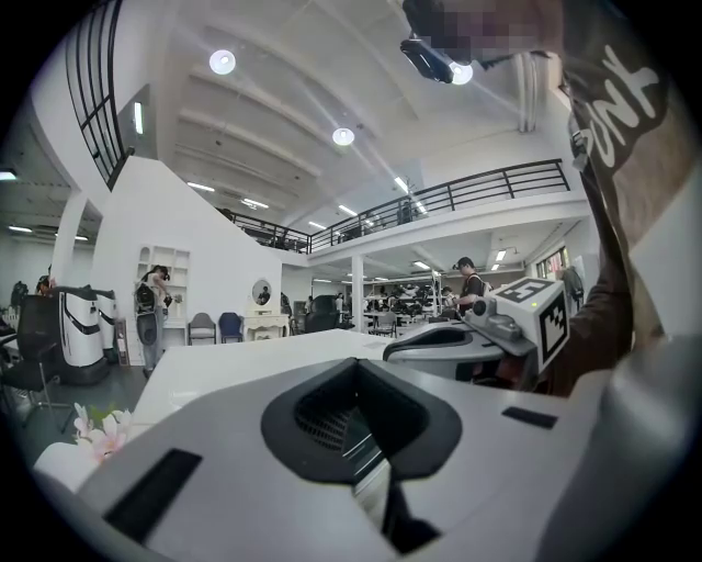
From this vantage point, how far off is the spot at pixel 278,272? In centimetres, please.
386.2
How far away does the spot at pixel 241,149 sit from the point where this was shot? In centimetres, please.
407.7
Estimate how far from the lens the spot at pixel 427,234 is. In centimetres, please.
331.4
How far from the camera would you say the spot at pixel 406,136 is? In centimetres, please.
382.2
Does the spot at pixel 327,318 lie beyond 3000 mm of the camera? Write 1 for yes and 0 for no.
0
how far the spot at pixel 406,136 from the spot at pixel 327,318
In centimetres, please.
543.0
